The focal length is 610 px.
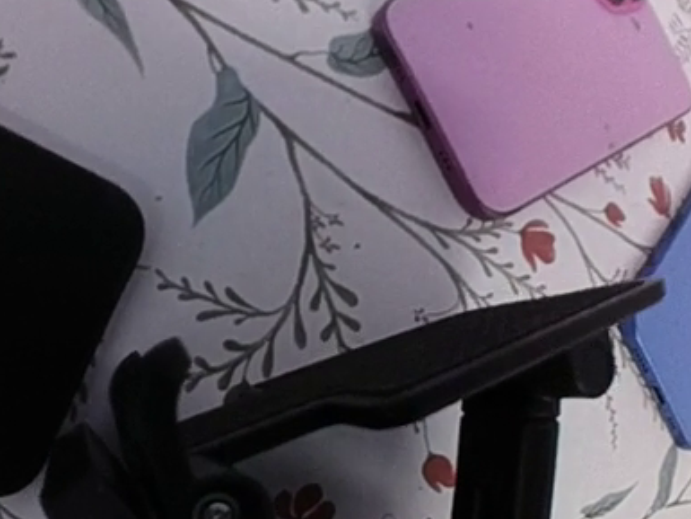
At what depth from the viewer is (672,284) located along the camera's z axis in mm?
200

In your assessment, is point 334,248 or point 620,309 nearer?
point 620,309

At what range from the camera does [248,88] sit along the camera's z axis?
14.8cm

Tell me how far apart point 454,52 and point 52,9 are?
0.361 feet

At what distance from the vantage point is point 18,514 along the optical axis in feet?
0.352

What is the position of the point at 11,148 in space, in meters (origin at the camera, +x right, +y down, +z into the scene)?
(-0.069, -0.025, 0.114)

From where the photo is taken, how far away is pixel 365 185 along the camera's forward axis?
0.515 feet

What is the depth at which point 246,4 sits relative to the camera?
0.152 m

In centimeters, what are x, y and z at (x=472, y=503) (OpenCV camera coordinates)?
(2.7, 4.9, 11.7)

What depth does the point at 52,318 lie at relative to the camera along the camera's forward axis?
113mm

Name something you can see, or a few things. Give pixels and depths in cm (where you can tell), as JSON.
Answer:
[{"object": "pink phone", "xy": [535, 79], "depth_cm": 18.4}, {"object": "black folding phone stand", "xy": [437, 354]}]

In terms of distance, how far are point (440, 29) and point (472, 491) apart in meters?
0.126

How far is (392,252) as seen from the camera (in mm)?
157

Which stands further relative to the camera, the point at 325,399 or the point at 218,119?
the point at 218,119

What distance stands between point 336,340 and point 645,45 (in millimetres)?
179

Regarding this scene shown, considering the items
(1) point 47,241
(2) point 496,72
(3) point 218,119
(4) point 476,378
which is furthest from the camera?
(2) point 496,72

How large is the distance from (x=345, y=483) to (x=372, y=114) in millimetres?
96

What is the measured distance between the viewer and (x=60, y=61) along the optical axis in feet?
0.420
